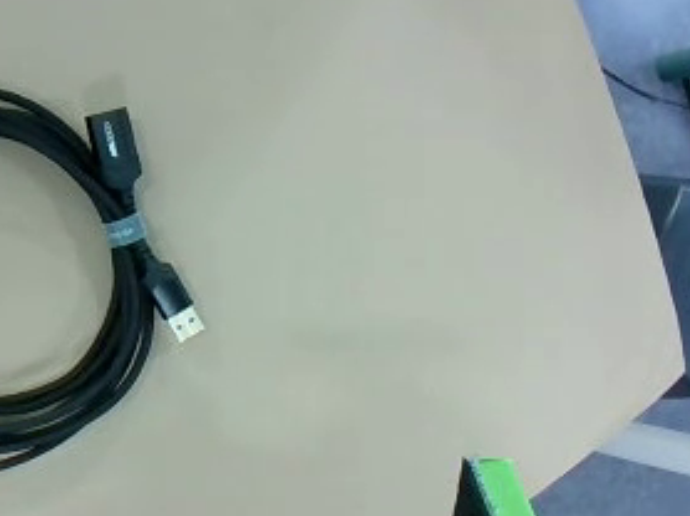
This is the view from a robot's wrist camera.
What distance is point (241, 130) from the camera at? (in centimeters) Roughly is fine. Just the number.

41

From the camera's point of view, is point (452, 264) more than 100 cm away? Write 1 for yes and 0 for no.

0

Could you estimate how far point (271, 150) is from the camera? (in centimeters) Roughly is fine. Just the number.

41

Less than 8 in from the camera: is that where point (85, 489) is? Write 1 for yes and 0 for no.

0

